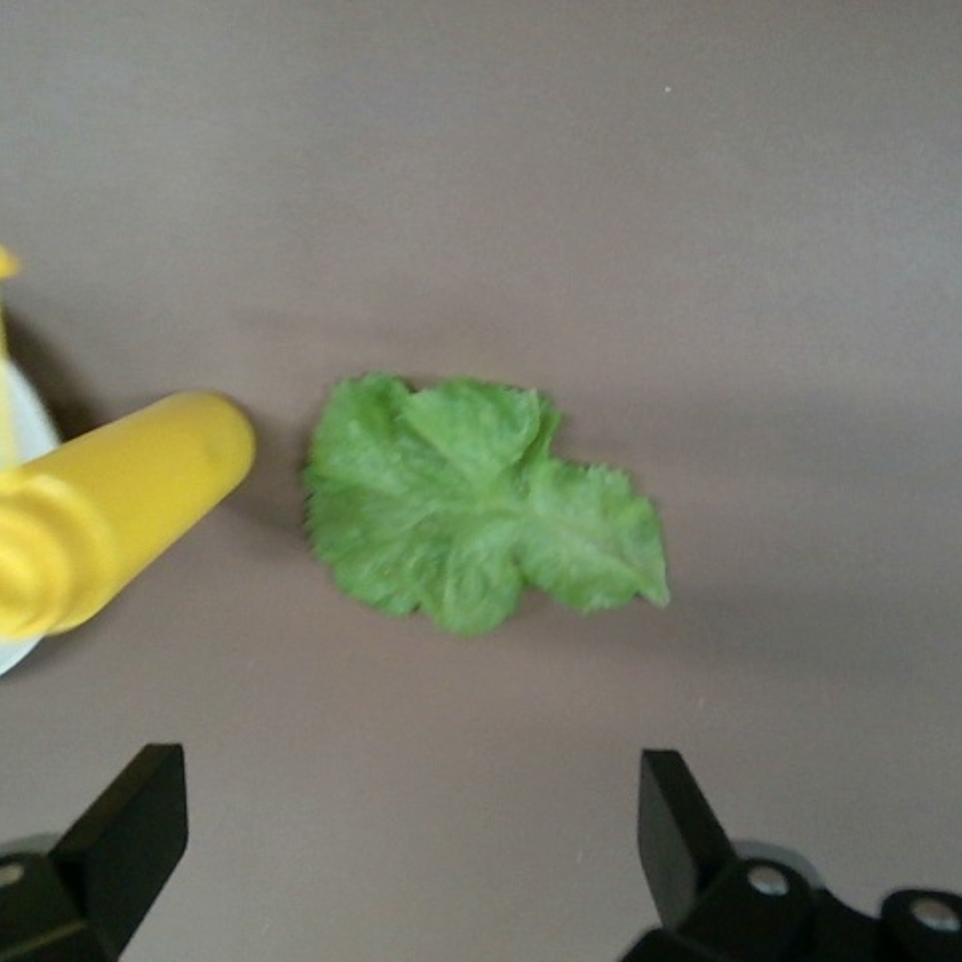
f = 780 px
Question: If the picture were mirrored horizontally, on which side of the lettuce leaf would the bottle at column 45, row 540 show up, right or left?
Answer: right

Question: Cutting the photo along a vertical line between the bottle at column 45, row 540 and the lettuce leaf, which half, left or right, would the bottle at column 45, row 540 end up in?
Answer: left

Question: Pulled directly away from the camera, would the bottle at column 45, row 540 lead the way ahead of the lettuce leaf?
Answer: no

Question: If the lettuce leaf is ranked as more distant from the camera than the bottle at column 45, row 540, is that ranking wrong or correct?
Answer: correct

